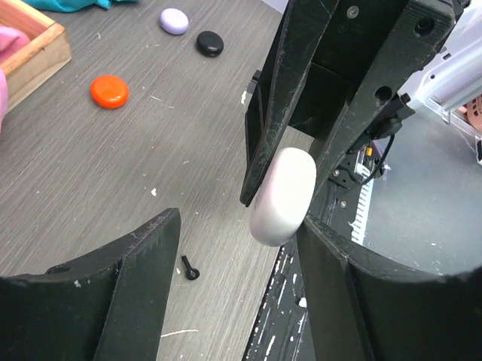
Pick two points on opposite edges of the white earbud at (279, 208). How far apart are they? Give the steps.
Physical span ~ 4.7 cm
Opposite edges: (267, 244), (301, 150)
Apparent span = sqrt((301 - 267)**2 + (244 - 150)**2) = 100 px
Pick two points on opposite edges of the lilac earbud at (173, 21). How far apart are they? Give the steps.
Physical span ~ 4.9 cm
Opposite edges: (160, 21), (188, 21)
Apparent span = 188 - 160 = 28 px
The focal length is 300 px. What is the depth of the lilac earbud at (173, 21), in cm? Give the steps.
Distance from the camera = focal length * physical span / apparent span = 300 * 4.9 / 28 = 52.5 cm
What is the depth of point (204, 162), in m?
0.434
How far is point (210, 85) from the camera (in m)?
0.497
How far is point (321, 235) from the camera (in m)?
0.105
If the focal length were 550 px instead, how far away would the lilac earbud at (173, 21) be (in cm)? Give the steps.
Distance from the camera = focal length * physical span / apparent span = 550 * 4.9 / 28 = 96.2 cm
